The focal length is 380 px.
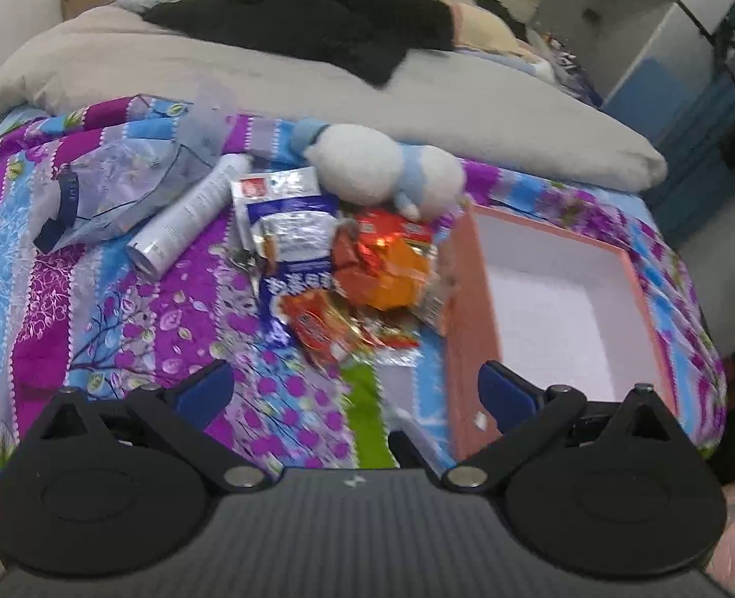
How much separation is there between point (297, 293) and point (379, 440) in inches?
7.86

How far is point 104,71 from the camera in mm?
450

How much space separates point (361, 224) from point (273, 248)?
0.417ft

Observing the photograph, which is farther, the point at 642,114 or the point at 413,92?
the point at 642,114

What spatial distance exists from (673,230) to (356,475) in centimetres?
275.7

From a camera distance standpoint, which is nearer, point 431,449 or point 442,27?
point 431,449

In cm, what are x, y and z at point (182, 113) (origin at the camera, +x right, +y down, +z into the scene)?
(-28.5, -28.3, 48.4)

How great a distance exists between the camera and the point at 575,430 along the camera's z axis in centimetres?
8.3

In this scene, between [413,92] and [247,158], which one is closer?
[247,158]

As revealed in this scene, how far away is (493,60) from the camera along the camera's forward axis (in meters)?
0.922

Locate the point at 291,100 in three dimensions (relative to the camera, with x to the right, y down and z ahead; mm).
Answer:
(-127, -331, 565)

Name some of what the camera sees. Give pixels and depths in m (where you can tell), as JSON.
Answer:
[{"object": "clear bag", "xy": [115, 191]}, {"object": "pink box", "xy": [464, 323], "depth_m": 0.448}, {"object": "grey duvet", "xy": [307, 89], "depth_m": 0.591}, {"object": "soft toy", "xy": [383, 171], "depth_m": 0.494}, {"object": "bedspread", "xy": [105, 302], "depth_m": 0.354}, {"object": "white tube", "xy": [191, 216], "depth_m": 0.421}]

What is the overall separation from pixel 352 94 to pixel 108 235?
0.486m

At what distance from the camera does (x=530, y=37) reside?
1.224 meters

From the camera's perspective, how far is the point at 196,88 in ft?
1.658

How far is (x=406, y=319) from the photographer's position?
0.483m

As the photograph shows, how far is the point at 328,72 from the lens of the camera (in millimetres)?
635

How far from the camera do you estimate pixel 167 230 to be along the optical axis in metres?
0.397
